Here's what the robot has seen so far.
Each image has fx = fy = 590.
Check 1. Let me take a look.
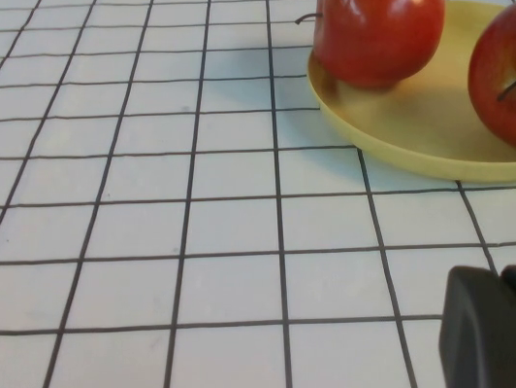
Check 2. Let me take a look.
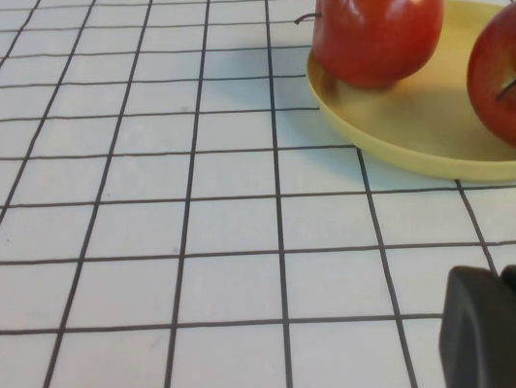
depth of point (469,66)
about 32.2 centimeters
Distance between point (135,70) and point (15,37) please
about 11.3 centimeters
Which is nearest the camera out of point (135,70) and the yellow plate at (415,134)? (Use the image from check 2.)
the yellow plate at (415,134)
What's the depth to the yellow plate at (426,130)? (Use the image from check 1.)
about 34.6 centimeters
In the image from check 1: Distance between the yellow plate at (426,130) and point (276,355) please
about 17.3 centimeters
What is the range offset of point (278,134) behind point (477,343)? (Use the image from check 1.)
about 26.9 centimeters
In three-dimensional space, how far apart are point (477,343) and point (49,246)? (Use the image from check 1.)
about 24.8 centimeters
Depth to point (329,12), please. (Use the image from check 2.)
about 34.2 centimeters
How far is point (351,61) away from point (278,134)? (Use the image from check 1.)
about 6.1 centimeters
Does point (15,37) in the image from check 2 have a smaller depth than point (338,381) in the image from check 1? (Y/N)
N
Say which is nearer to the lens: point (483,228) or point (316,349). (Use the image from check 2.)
point (316,349)
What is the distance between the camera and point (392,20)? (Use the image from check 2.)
about 32.7 centimeters
